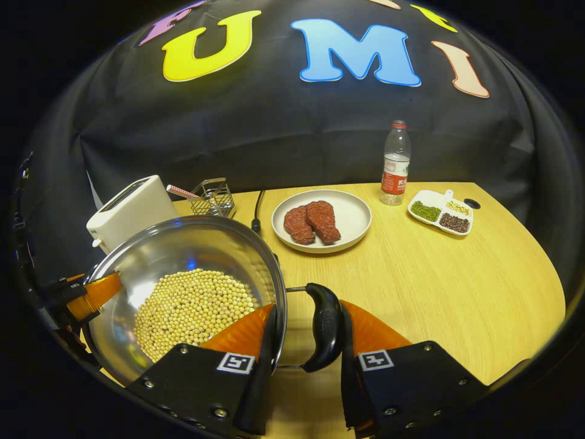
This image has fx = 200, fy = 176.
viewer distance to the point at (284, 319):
0.114m
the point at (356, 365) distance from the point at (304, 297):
0.224m
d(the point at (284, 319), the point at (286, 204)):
0.359m
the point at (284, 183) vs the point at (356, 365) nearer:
The point at (356, 365)
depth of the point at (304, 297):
0.274m
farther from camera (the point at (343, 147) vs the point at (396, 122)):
The point at (343, 147)
